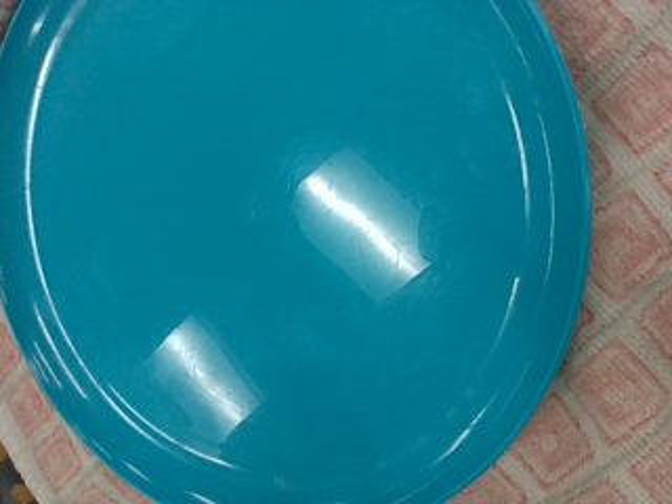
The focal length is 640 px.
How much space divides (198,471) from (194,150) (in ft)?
0.300

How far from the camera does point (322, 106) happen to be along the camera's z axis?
16.0 cm

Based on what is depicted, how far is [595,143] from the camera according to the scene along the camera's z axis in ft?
0.455

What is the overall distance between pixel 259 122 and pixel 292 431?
83mm

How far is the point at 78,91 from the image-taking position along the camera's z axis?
7.43 inches

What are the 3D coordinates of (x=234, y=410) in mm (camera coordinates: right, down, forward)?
(-32, 45, 180)

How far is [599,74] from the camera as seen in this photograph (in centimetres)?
13.6

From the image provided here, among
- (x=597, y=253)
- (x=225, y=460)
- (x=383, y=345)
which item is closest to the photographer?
(x=597, y=253)

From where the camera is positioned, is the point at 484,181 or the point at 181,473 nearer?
the point at 484,181

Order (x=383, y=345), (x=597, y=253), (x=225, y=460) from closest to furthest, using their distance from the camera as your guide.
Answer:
(x=597, y=253), (x=383, y=345), (x=225, y=460)

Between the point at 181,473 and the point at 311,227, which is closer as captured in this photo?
the point at 311,227

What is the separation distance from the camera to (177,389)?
0.187 m

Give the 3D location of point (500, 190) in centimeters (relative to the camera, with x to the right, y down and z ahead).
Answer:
(3.4, -1.4, 14.4)

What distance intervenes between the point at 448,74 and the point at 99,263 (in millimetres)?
117

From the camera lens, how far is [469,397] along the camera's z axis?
0.151 metres

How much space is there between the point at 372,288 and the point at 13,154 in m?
0.122

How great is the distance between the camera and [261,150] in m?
0.168

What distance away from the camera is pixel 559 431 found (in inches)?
5.86

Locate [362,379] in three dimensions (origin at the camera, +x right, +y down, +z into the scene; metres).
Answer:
(0.004, 0.033, 0.163)

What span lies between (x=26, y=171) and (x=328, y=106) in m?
0.103

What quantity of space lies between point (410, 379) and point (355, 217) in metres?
0.042

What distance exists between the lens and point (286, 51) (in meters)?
0.162

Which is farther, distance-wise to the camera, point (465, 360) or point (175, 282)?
point (175, 282)
